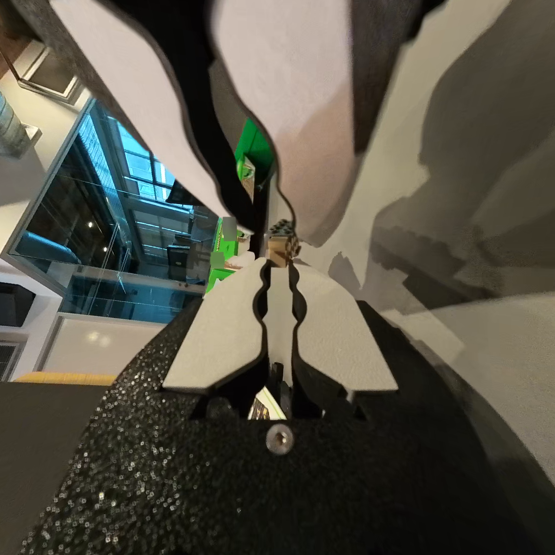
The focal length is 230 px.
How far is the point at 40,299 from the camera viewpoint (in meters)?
3.099

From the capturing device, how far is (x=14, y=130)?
2.312 metres

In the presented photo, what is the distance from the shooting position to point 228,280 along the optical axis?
0.349 feet

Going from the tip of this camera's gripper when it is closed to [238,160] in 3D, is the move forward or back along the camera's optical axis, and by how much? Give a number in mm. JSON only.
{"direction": "forward", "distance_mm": 317}

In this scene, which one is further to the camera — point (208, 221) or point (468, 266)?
point (208, 221)

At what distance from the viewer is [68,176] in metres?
3.554

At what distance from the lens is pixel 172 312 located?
12.346 feet

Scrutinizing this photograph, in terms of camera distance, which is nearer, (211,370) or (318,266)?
(211,370)

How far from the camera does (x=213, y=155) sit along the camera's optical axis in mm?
85

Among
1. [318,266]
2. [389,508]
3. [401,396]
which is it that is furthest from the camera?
[318,266]

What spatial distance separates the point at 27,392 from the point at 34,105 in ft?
12.731

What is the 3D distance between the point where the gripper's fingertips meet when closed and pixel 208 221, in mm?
4204

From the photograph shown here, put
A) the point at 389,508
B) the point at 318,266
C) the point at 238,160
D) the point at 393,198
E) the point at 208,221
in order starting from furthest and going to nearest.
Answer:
the point at 208,221 > the point at 238,160 > the point at 318,266 > the point at 393,198 > the point at 389,508

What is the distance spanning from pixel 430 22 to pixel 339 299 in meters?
0.181

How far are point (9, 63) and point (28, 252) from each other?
196.8 centimetres

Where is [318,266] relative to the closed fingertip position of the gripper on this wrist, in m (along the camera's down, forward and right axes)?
(-0.002, 0.073, 0.037)

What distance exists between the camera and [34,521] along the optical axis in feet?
1.086

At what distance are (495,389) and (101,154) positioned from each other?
5493mm

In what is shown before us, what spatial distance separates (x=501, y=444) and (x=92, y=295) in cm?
447.3

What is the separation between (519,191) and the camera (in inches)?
3.35

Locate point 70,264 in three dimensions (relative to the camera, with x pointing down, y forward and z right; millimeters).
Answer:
(-176, 3121, -2776)

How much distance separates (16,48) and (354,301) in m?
4.842

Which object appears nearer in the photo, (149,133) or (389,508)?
(389,508)

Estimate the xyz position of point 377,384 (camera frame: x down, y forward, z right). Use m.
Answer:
(0.030, 0.065, 0.028)

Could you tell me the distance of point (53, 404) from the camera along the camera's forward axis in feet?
1.272

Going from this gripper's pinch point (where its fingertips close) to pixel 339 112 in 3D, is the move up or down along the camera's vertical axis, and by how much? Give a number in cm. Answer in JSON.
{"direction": "up", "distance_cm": 2.8}

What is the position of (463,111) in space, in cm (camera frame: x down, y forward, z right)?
(-7.9, 11.1, 8.9)
